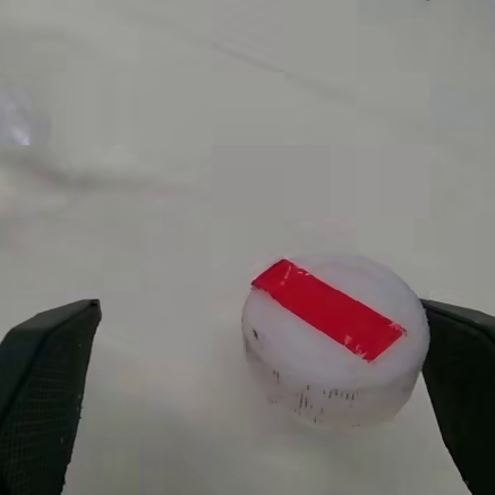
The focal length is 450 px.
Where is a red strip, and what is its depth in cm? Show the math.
Pixel: (323, 306)
Edge pixels: (267, 271), (389, 347)
Size in pixels = √((389 - 267)² + (347 - 271)²) = 144 px
Real size ≈ 2.8 cm
Depth = focal length × real size / size in pixels = 450 × 2.8 / 144 = 8.8 cm
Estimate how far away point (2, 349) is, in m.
0.07
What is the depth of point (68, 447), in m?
0.08
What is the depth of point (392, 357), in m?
0.08
